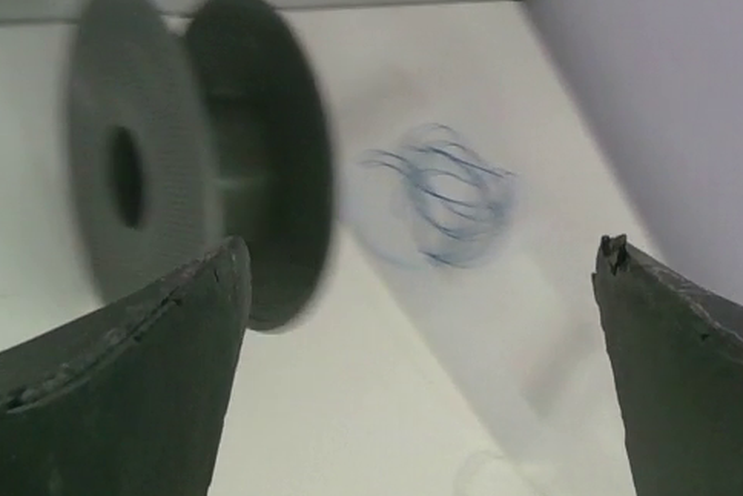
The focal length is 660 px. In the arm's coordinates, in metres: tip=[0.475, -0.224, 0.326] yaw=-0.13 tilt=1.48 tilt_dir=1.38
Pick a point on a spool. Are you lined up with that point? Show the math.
Spool: pixel (201, 165)
Where the gripper would land, going straight down: (101, 460)
Error right in the image: about -0.019 m, ignoring height (the point only appears right of the landing spot because of the viewpoint)
Error up in the image: about 0.098 m
Image right, in the arm's axes = (cos(yaw), sin(yaw)) = (cos(-0.13), sin(-0.13)) = (0.992, -0.130)
Image up, in the arm's axes = (-sin(yaw), cos(yaw)) = (0.130, 0.992)
Move = error right * image right + error up * image up = -0.019 * (0.992, -0.130) + 0.098 * (0.130, 0.992) = (-0.006, 0.100) m
Target = tip + move = (0.475, -0.224) + (-0.006, 0.100) = (0.469, -0.124) m
Length of the move = sqrt((-0.006)^2 + 0.100^2) = 0.100 m
Lined up (within 0.02 m)? 0.100 >= 0.02, so no
